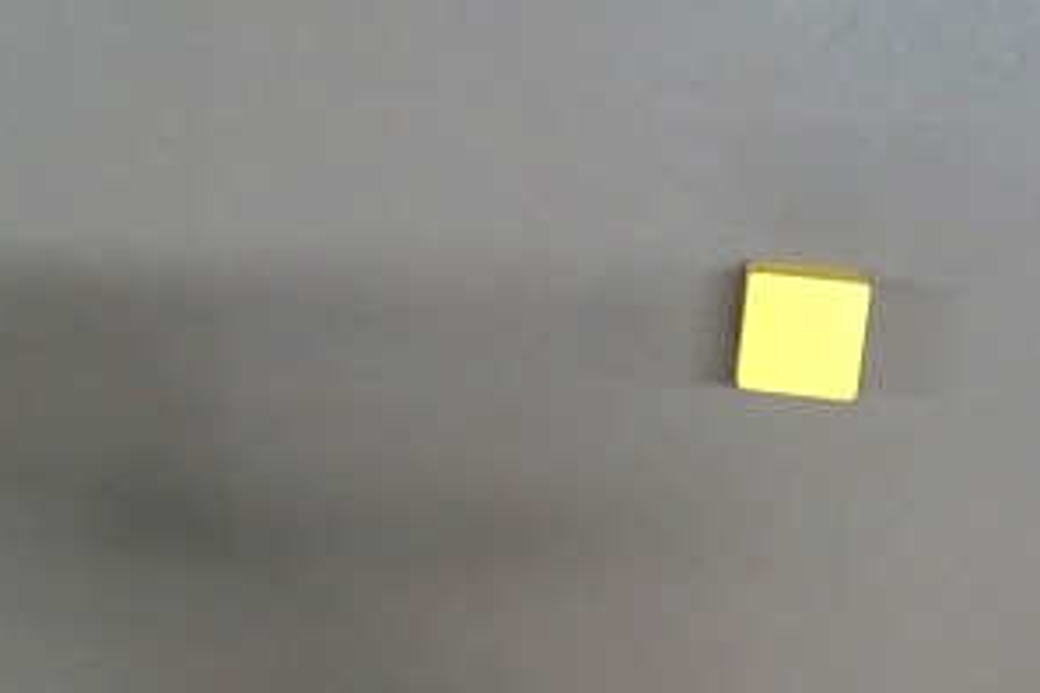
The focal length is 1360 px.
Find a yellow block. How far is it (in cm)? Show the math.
Position in the image: (803, 337)
Edge pixels: (797, 393), (811, 267)
Size in pixels = sqrt((811 - 797)**2 + (393 - 267)**2) = 127 px
Physical size ~ 5.1 cm
Distance = focal length * physical size / size in pixels = 1360 * 5.1 / 127 = 54.6 cm
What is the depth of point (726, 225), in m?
0.588
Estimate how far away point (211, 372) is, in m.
0.609
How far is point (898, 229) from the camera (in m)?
0.586
